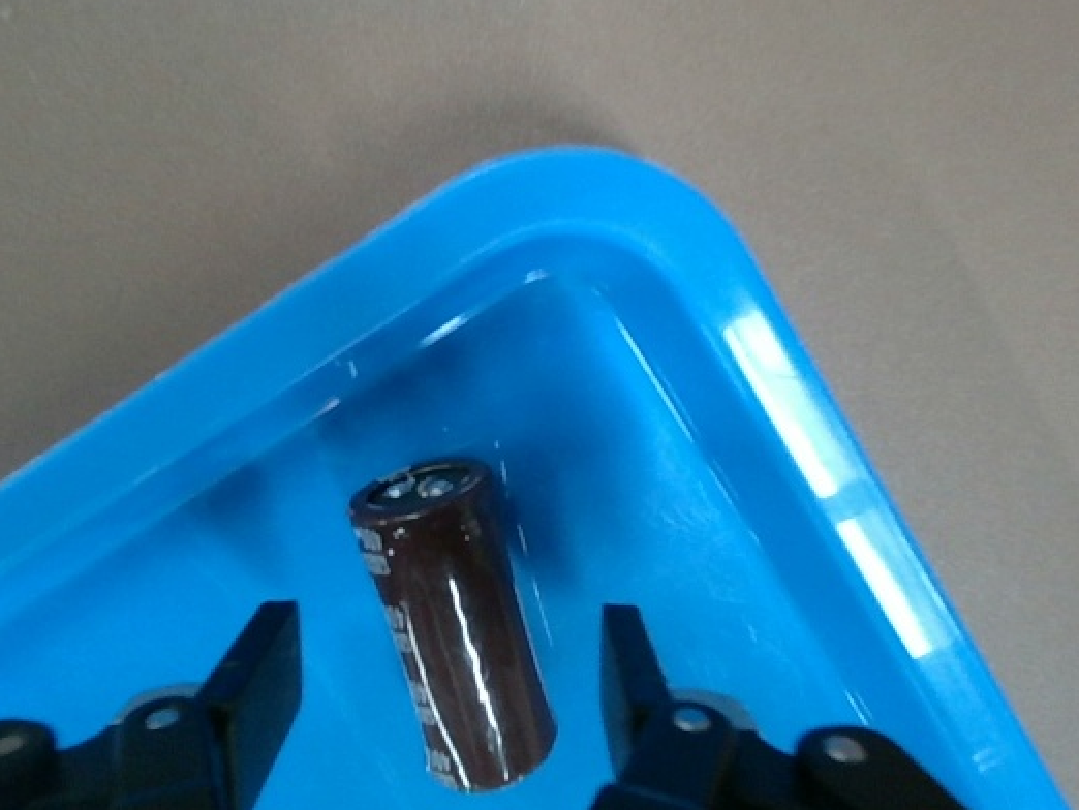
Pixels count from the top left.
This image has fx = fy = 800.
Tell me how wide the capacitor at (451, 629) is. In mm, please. 25 mm
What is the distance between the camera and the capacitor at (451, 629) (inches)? 6.0 in
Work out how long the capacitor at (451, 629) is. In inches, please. 2.6 in
